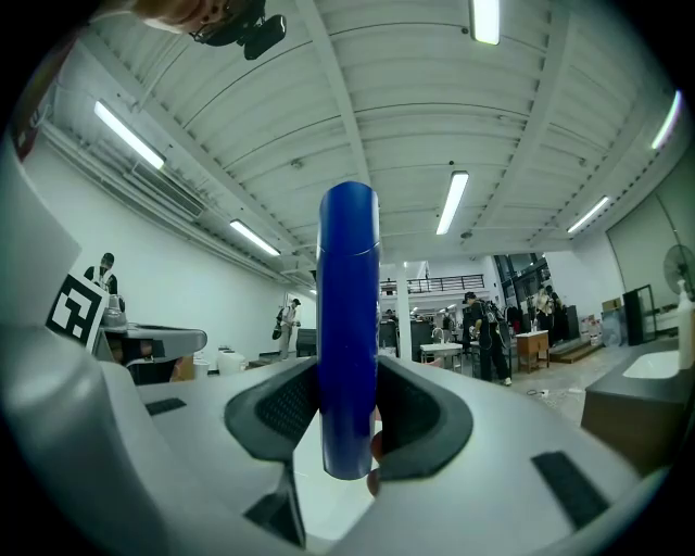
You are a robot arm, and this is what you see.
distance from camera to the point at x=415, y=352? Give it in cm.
About 297.3 centimetres.
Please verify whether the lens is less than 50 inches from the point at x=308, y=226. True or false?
False.
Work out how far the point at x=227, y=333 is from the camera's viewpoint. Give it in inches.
About 117.5 inches.
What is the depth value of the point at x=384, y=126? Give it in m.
About 1.239 metres.
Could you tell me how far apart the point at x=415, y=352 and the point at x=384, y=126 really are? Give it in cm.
About 359.2 centimetres.
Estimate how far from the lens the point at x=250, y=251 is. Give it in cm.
About 360.6 centimetres.
